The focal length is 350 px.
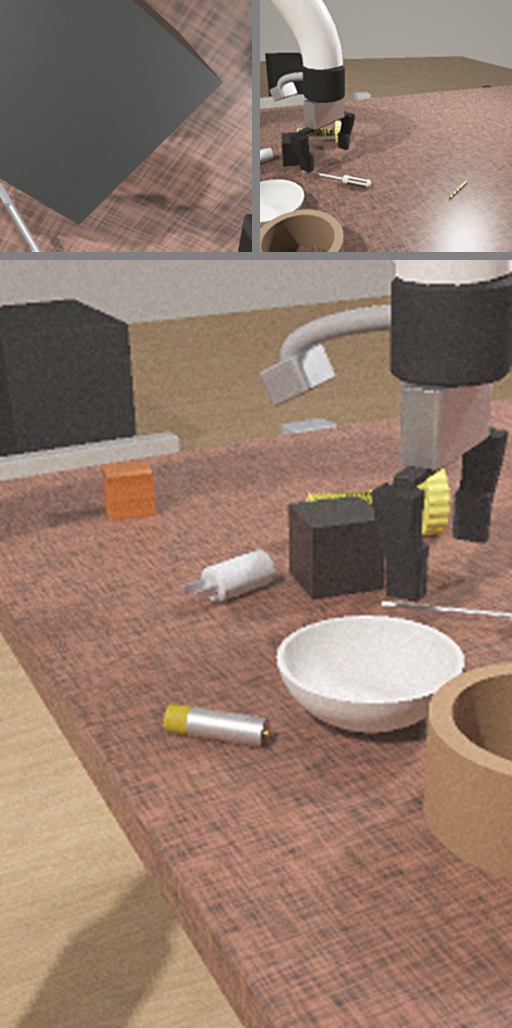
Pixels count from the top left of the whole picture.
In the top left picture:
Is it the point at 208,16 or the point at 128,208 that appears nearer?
the point at 208,16

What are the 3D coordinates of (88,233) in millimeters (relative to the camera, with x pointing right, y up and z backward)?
(-16, -46, -150)

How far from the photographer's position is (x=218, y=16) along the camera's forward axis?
0.112 metres

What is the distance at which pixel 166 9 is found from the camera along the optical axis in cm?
11.0

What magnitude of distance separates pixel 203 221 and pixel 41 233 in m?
0.069

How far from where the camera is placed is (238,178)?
0.141 meters

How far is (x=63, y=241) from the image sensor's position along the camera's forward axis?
0.495 ft

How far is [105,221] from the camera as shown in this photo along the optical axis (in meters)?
0.147

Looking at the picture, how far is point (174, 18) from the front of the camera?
11.2 cm

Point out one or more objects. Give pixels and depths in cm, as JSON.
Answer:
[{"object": "block", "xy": [57, 93], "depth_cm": 7.0}]

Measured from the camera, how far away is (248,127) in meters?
0.131

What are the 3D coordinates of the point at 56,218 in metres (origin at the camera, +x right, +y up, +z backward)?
(-0.029, -0.038, -0.145)

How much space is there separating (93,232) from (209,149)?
6.0 cm

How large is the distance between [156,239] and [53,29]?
114 millimetres

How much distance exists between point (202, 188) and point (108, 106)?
0.083 metres

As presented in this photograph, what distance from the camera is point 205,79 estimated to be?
7.1 centimetres
